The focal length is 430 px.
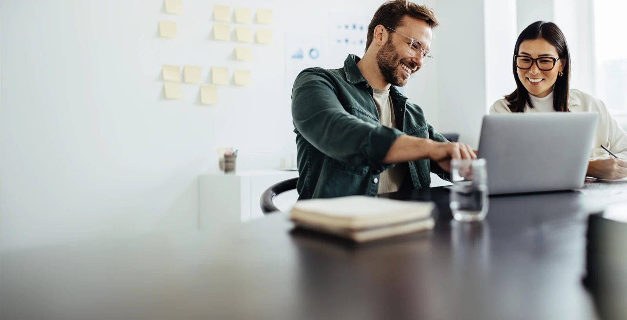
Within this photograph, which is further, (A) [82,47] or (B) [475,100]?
(B) [475,100]

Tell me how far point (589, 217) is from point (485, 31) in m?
3.21

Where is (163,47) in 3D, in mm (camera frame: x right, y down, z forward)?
(-910, -679, 2615)

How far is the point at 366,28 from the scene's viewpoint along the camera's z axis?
3.44 meters

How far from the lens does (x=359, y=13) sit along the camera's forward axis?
3406mm

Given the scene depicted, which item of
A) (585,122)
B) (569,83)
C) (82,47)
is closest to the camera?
(585,122)

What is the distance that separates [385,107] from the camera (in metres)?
1.69

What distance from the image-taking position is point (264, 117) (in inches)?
116

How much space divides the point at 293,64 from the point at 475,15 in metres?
1.56

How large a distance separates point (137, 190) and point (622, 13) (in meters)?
3.31

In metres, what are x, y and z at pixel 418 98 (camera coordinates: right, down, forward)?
(0.91, -0.53, 3.74)

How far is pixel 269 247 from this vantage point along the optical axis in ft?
1.76

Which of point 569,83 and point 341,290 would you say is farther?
point 569,83

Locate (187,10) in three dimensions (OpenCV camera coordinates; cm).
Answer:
(-78, -93, 269)

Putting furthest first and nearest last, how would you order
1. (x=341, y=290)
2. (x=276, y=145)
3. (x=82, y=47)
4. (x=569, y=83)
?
(x=276, y=145) → (x=82, y=47) → (x=569, y=83) → (x=341, y=290)

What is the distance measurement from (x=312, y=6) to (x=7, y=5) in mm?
1860

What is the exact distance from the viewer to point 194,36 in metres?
2.71

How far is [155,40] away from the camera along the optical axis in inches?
102

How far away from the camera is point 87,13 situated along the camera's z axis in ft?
7.89

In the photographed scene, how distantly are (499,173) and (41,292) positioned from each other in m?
0.92

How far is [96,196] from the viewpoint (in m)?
2.43

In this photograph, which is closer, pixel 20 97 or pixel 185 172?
pixel 20 97

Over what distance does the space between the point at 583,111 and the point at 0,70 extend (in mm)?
2861
